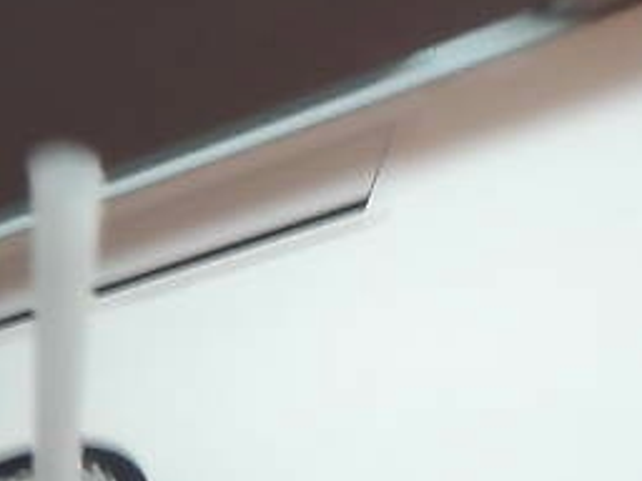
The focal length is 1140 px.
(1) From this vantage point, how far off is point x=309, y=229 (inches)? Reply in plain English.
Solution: Point x=309, y=229 appears at a camera distance of 21.6 inches.
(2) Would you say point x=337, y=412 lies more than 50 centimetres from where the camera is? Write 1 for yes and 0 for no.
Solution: 0
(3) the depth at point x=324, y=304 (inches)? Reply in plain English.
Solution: Point x=324, y=304 sits 18.7 inches from the camera.
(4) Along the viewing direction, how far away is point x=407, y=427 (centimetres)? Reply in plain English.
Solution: The z-distance from the camera to point x=407, y=427 is 37.0 centimetres.
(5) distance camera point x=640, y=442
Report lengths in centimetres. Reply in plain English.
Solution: Point x=640, y=442 has a depth from the camera of 31.3 centimetres.
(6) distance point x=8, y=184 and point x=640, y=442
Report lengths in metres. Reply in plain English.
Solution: A string stretched from point x=8, y=184 to point x=640, y=442 would measure 0.520 metres.
